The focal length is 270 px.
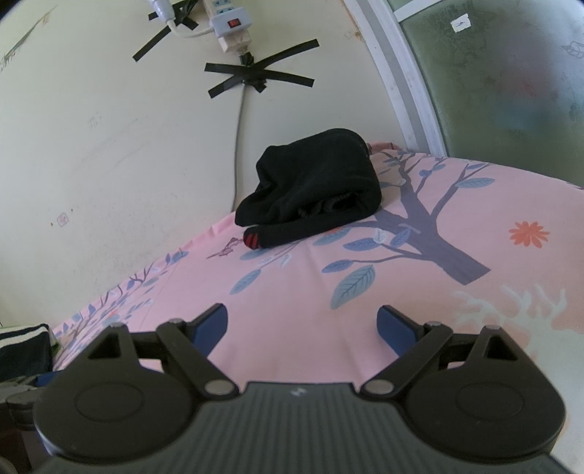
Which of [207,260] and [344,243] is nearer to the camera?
[344,243]

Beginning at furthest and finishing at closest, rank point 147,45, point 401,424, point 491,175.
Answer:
point 147,45 → point 491,175 → point 401,424

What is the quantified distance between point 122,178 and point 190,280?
0.276 m

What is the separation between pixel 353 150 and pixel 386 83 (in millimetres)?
285

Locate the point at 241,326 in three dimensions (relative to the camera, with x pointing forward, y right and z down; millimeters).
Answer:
(217, -51, 71)

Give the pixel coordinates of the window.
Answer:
[511,73]

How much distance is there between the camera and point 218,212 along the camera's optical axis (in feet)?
1.687

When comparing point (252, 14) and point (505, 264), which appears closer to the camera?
point (505, 264)

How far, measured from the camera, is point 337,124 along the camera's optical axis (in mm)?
505

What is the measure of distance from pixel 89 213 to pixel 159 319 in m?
0.344

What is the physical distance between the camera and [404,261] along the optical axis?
7.74 inches

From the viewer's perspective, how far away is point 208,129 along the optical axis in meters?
0.454

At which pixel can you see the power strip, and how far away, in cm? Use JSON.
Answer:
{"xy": [226, 22], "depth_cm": 33.3}

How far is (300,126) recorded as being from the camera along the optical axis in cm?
49.1

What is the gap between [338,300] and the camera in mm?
193

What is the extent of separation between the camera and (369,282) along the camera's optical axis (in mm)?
196

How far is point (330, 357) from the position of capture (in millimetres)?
152

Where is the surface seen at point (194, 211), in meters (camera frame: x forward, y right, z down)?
(0.502, -0.213, -0.060)
